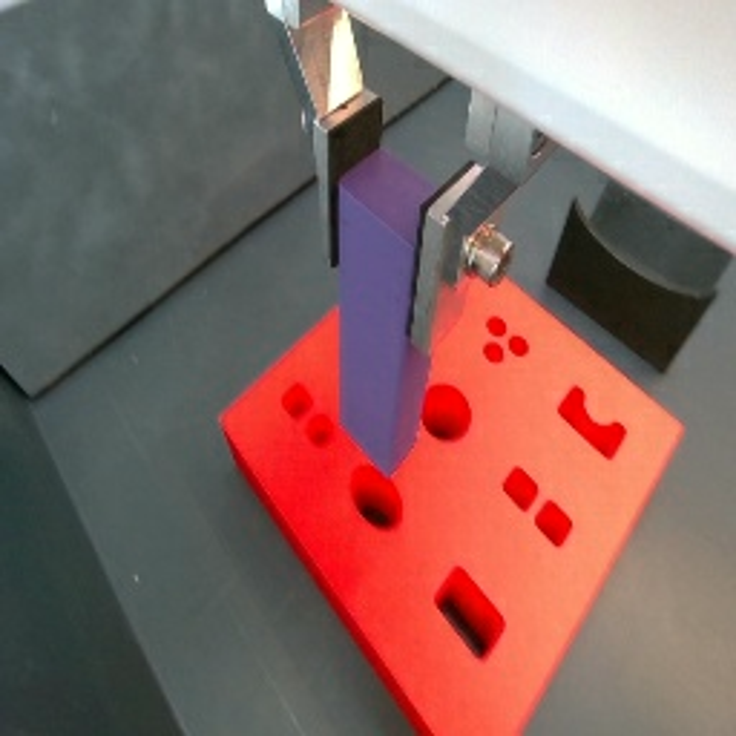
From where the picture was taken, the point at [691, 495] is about 33.5 centimeters away.
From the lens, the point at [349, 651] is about 29.1 centimeters away.
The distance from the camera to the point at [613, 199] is 44.3 centimeters.
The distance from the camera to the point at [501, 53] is 6.9 centimeters.
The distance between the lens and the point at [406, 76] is 54.6 centimeters.
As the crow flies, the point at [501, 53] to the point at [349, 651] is 28.3 centimeters.
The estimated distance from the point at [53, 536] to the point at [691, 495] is 45.3 centimeters.
